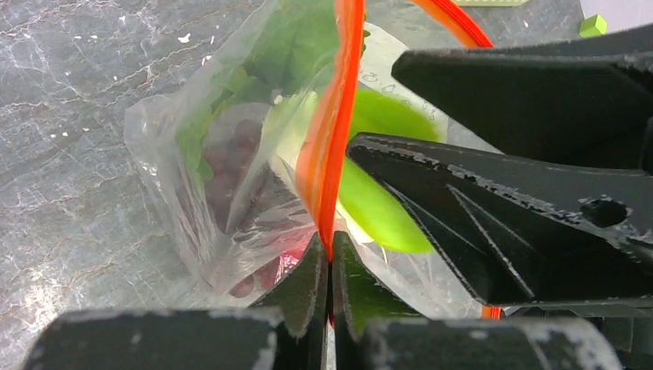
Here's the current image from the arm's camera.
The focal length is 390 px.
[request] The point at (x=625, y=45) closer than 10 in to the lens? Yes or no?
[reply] yes
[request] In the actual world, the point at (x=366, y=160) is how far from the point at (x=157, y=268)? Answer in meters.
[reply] 0.231 m
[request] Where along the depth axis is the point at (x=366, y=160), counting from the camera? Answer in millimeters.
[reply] 136 mm
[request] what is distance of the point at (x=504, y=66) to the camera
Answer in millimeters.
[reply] 135 mm
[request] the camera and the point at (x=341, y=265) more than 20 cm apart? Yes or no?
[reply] no
